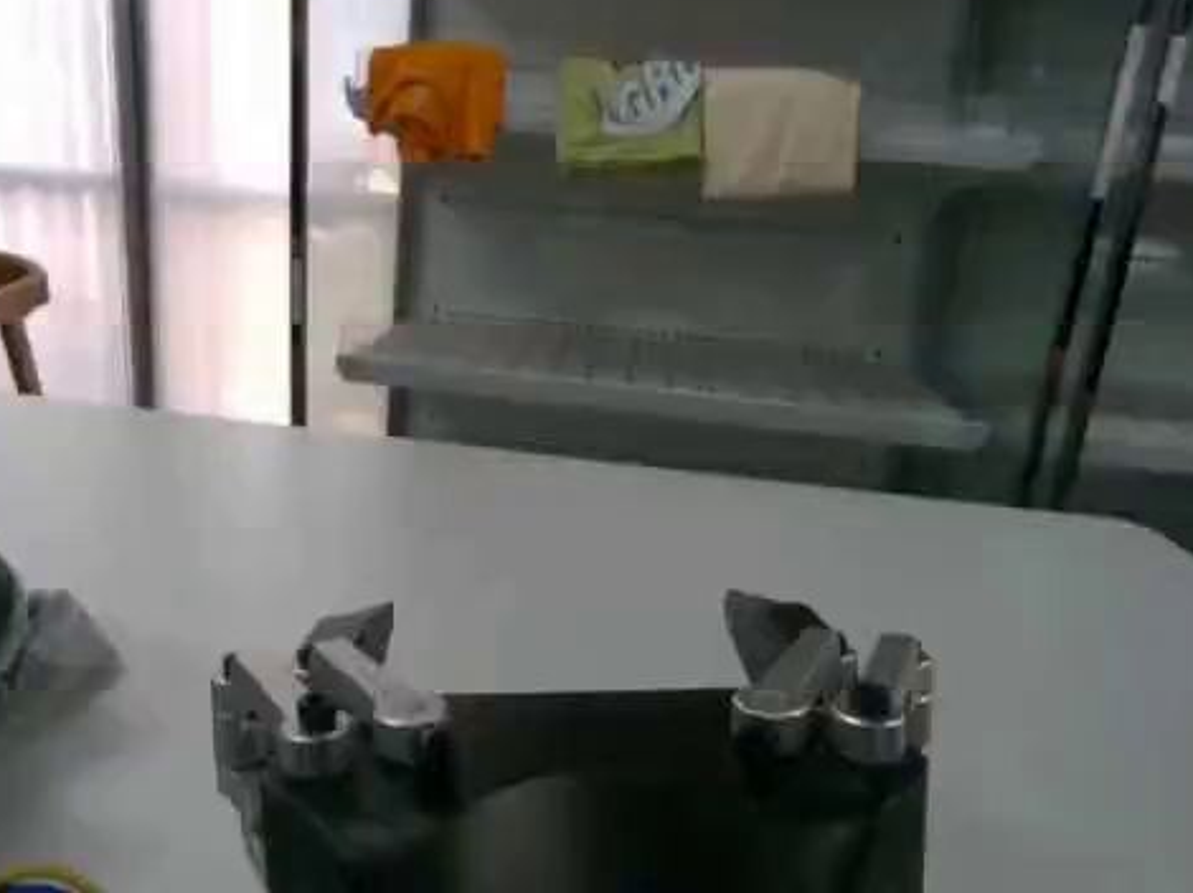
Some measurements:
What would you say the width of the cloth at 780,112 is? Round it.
Approximately 19 centimetres.
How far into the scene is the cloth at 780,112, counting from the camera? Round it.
105 centimetres from the camera.
